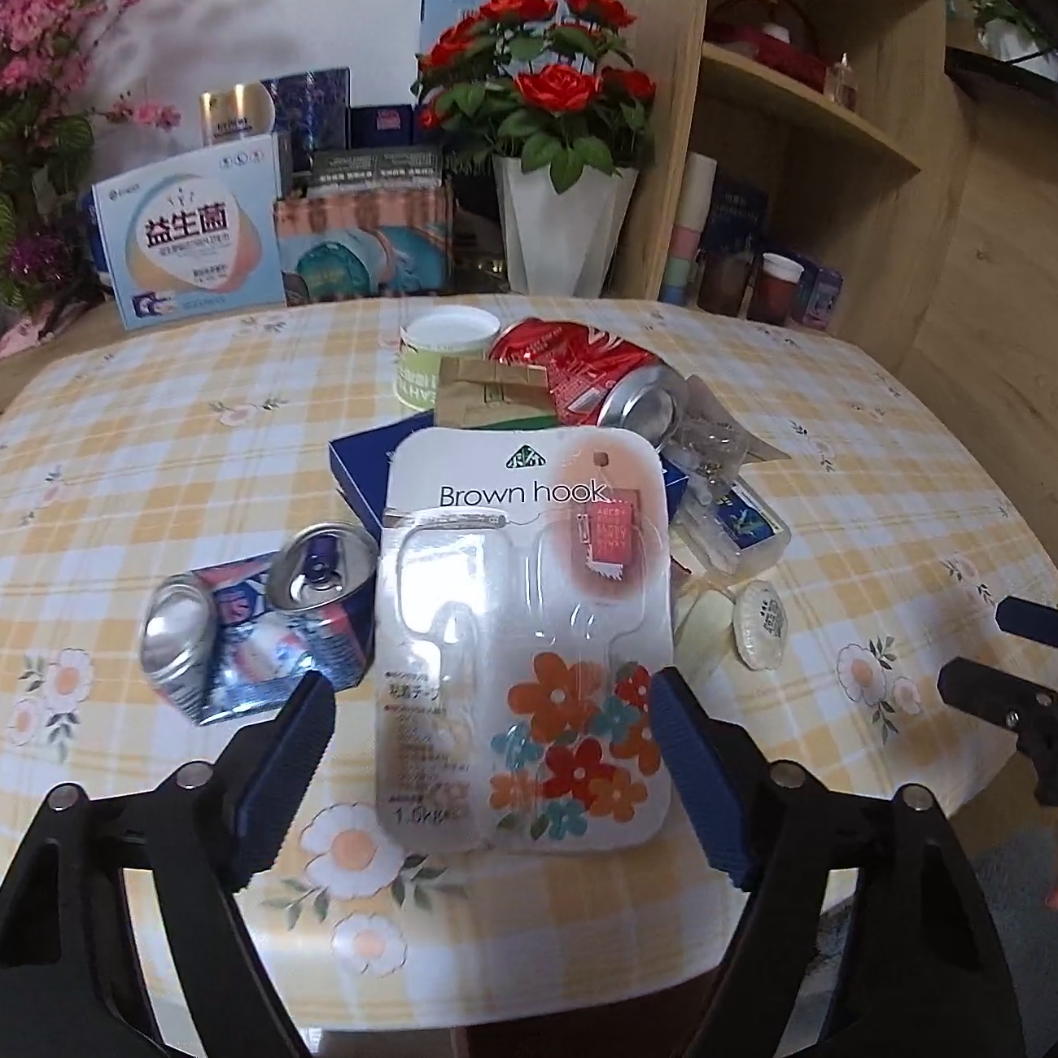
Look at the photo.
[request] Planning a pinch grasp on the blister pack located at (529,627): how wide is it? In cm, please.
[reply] around 11.0 centimeters
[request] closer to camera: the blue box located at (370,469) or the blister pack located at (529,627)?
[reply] the blister pack
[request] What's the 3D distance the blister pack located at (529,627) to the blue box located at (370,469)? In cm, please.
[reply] around 11.3 centimeters
